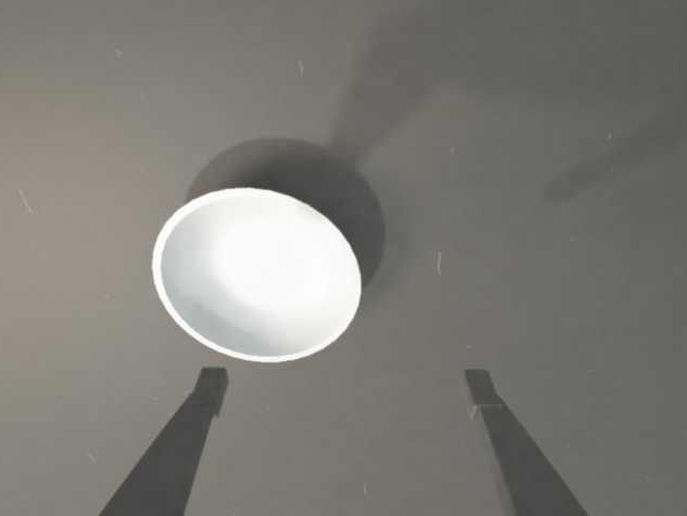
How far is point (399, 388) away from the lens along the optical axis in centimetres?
23.3

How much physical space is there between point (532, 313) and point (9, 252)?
0.833 feet

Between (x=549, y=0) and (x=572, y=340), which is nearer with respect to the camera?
(x=549, y=0)

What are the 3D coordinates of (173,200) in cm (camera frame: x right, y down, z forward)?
(-7.4, -2.5, 17.7)

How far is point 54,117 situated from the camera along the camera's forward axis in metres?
0.160

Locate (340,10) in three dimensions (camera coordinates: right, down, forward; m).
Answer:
(-0.001, -0.084, 0.140)

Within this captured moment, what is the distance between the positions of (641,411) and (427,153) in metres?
0.203

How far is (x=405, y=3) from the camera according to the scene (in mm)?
139

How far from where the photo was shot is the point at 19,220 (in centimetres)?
18.4

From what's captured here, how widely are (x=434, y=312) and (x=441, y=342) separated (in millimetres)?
21

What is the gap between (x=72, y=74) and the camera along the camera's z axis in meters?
0.152

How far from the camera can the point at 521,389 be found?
0.231 m

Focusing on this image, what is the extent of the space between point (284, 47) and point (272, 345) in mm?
129

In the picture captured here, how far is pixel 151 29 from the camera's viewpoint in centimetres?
14.4

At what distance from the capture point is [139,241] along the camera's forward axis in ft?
0.615
